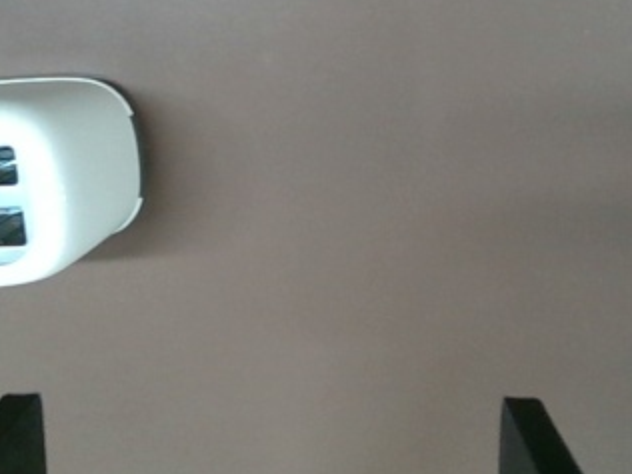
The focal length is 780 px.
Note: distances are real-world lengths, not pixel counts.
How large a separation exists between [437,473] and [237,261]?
260mm

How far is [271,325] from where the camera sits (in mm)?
690

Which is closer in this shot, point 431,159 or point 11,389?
point 431,159

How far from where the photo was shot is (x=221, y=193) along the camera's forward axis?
2.171 feet

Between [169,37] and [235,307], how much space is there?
0.783 ft

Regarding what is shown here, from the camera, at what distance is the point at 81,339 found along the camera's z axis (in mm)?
711

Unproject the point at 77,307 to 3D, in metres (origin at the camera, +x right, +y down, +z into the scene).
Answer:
(-0.213, 0.061, 0.703)

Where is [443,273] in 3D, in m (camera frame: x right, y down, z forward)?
(0.107, 0.029, 0.662)

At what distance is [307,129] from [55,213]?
220mm

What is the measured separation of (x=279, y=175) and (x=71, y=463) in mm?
340

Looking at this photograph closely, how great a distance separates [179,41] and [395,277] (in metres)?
0.269

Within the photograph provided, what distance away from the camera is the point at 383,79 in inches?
24.50

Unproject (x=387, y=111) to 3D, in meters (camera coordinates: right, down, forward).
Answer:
(0.058, -0.104, 0.629)

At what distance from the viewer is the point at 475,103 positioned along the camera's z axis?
62.1 cm

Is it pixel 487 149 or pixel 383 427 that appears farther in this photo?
pixel 383 427

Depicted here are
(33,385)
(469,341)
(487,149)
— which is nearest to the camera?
(487,149)

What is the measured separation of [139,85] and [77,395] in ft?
0.957

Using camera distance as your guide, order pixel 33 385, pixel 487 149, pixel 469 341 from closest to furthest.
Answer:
pixel 487 149
pixel 469 341
pixel 33 385

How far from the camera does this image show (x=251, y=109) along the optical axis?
639 millimetres

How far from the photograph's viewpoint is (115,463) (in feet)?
2.434

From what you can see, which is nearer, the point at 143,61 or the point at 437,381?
the point at 143,61

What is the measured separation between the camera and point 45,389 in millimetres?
728

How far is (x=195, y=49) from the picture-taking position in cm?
63.0
